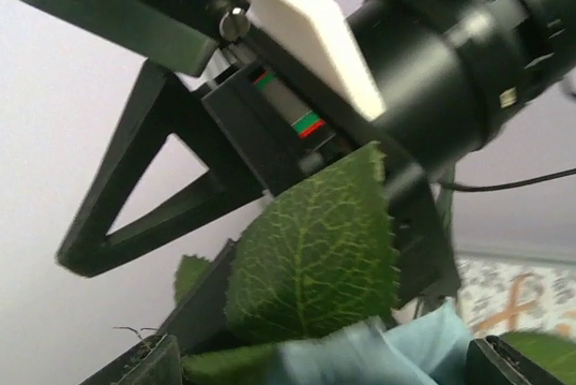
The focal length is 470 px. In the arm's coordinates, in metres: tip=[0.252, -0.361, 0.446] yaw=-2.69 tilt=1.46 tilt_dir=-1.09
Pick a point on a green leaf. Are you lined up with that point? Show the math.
Green leaf: pixel (313, 280)
Going straight down, the gripper lands at: (325, 360)
Error right in the picture ≈ 0.004 m
Error up in the picture ≈ 0.000 m
Picture right, in the arm's axes = (cos(yaw), sin(yaw)) = (cos(-2.69), sin(-2.69)) = (-0.900, -0.436)
Picture up, in the arm's axes = (-sin(yaw), cos(yaw)) = (0.436, -0.900)
Move = error right · picture right + error up · picture up = 0.004 · (-0.900, -0.436) + 0.000 · (0.436, -0.900) = (-0.004, -0.002) m
Goal = tip + move = (0.252, -0.361) + (-0.004, -0.002) = (0.248, -0.363) m
Distance to move = √((-0.004)² + (-0.002)²) = 0.004 m
Lined up (within 0.02 m)? 0.004 < 0.02, so yes
